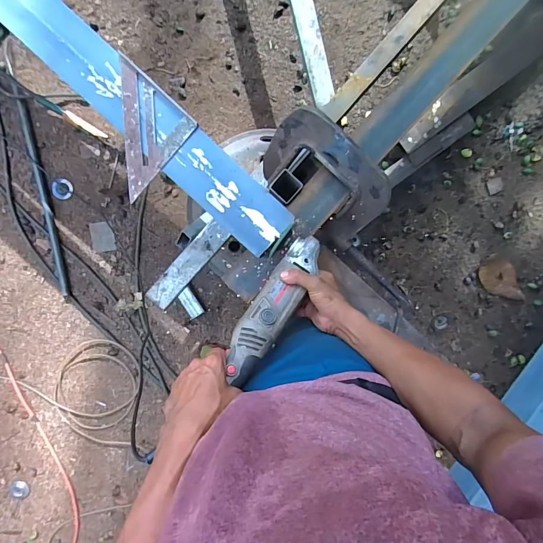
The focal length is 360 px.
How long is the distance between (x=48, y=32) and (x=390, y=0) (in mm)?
1185

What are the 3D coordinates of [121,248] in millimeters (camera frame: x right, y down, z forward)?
(-554, -86, 1339)

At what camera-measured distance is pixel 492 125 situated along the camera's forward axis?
132.8cm

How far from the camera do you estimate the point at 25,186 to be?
1.312 meters

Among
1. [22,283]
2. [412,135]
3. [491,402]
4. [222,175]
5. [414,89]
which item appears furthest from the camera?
[22,283]

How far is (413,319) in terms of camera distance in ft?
4.491

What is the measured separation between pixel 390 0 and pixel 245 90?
607 millimetres

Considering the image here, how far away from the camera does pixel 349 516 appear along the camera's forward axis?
205 millimetres

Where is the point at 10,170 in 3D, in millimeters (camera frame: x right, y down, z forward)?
(-940, -364, 1306)

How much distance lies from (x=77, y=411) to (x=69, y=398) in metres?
0.058

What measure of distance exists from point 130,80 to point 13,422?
1405 millimetres

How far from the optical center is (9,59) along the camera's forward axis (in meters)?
1.276

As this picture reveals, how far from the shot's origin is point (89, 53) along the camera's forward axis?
0.620 metres

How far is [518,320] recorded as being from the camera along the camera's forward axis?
1.346 metres

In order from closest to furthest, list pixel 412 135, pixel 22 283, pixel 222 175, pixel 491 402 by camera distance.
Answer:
pixel 491 402, pixel 222 175, pixel 412 135, pixel 22 283

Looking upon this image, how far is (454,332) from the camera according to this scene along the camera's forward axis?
4.466 feet

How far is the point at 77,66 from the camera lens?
62.1 centimetres

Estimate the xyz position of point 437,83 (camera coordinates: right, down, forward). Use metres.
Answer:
(0.321, -0.363, 0.700)

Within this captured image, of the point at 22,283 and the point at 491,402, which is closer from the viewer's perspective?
the point at 491,402

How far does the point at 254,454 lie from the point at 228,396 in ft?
0.554

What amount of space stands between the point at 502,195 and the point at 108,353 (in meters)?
1.577

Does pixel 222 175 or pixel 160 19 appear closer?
pixel 222 175

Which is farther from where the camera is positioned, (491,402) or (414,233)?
(414,233)
